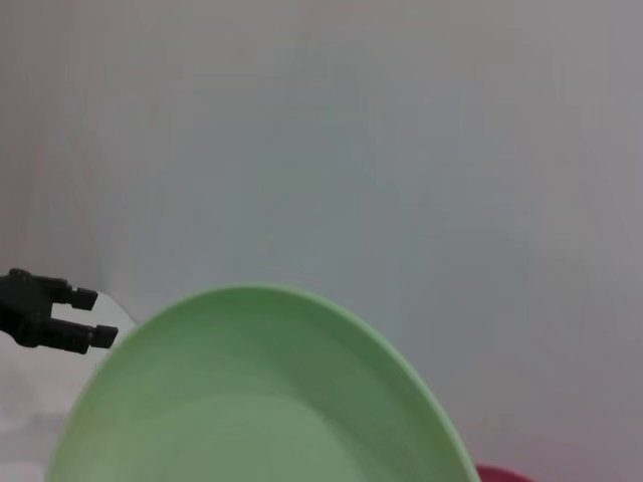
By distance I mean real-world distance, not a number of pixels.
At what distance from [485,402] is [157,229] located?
561 mm

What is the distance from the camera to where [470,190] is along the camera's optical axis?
0.54 m

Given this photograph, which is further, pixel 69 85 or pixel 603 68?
pixel 69 85

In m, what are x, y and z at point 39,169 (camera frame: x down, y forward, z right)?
(-0.133, 1.110, -0.521)

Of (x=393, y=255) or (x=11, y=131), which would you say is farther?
(x=11, y=131)

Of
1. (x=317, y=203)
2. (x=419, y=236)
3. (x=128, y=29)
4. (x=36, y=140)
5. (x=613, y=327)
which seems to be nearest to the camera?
(x=613, y=327)

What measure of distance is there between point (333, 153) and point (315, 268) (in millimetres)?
126

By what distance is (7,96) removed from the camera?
1.04 metres

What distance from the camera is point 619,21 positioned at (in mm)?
466

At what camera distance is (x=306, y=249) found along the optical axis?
67.3cm

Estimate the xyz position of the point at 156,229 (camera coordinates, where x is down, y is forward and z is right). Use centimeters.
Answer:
(-1.9, 89.3, -25.2)

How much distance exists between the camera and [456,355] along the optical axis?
0.53 m

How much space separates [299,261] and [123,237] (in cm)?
40.2

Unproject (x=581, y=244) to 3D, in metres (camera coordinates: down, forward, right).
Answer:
(0.002, 0.472, 0.194)

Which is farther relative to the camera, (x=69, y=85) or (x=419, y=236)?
(x=69, y=85)

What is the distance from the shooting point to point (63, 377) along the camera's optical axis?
27.43 inches

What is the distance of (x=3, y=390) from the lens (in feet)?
2.08

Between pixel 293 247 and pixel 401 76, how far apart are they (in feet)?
0.72

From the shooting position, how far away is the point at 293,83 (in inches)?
27.62

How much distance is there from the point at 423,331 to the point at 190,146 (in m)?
0.45

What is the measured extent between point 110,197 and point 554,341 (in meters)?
0.73

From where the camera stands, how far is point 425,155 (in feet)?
1.88

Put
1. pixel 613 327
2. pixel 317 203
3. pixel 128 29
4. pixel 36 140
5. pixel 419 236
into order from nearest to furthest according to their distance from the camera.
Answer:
pixel 613 327, pixel 419 236, pixel 317 203, pixel 128 29, pixel 36 140
